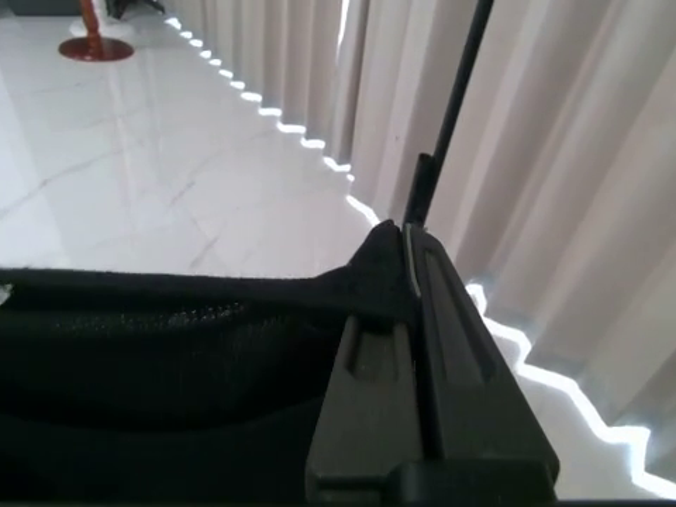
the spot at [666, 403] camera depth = 41.5in.
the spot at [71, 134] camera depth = 79.2in.
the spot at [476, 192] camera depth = 50.6in.
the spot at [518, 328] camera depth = 55.3in.
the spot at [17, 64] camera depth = 95.7in.
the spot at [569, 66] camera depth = 38.7in.
